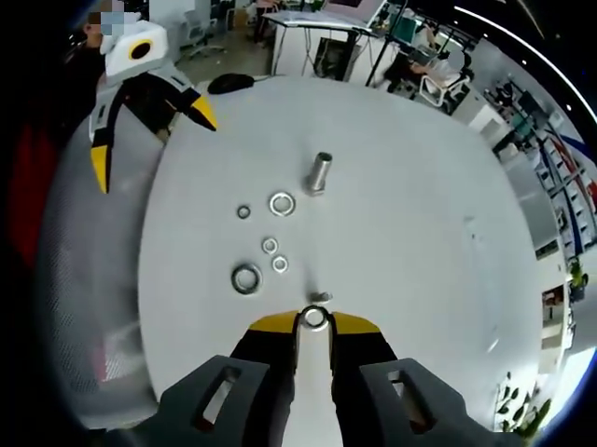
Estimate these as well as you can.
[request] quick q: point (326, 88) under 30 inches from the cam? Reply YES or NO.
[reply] YES
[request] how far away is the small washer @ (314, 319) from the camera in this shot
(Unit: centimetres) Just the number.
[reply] 11.8
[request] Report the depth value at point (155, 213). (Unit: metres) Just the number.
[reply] 0.221
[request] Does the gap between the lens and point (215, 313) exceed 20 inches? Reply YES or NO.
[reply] NO
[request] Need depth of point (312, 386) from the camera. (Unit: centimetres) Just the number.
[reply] 17.3
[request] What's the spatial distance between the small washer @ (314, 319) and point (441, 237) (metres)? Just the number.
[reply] 0.287
